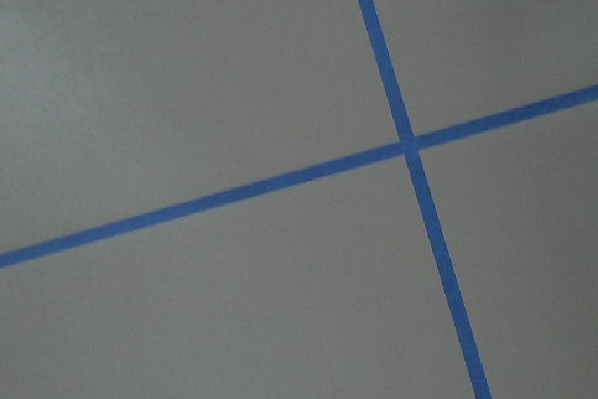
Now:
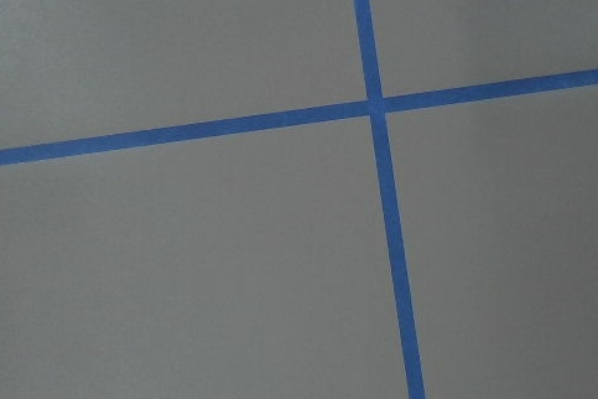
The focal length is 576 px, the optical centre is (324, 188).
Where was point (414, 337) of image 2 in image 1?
[476, 358]
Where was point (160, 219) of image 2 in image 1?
[225, 278]
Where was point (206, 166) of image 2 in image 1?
[260, 223]
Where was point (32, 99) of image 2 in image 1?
[99, 185]
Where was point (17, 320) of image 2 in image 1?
[112, 385]
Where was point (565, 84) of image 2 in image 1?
[586, 98]
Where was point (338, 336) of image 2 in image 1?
[404, 366]
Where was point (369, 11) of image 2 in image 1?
[389, 59]
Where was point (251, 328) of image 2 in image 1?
[323, 368]
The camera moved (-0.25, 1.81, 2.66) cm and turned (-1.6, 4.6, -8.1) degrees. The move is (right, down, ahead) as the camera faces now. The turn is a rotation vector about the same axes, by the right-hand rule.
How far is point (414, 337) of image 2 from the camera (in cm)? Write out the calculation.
Match in image 1: (476, 358)
Lens distortion: small
Corrected for the turn = (476, 358) rotated by (1.6, -4.6, 8.1) degrees = (403, 354)
Parallax in y = 354 - 337 = 17 px
Pixels from centre = 354 - 188 = 166 px
Depth = (focal length · move down - pixels from centre · move ahead) / parallax = (576 · 1.81 - 166 · 2.66) / 17 = (1042.56 - 441.56) / 17 = 601 / 17 = 35.4 cm
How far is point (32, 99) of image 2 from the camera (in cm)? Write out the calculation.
Match in image 1: (99, 185)
Lens distortion: small
Corrected for the turn = (99, 185) rotated by (1.6, -4.6, 8.1) degrees = (48, 132)
Parallax in y = 132 - 99 = 33 px
Pixels from centre = 132 - 188 = -56 px
Depth = (focal length · move down - pixels from centre · move ahead) / parallax = (576 · 1.81 - (-56) · 2.66) / 33 = (1042.56 - (-148.96)) / 33 = 1191.52 / 33 = 36.1 cm
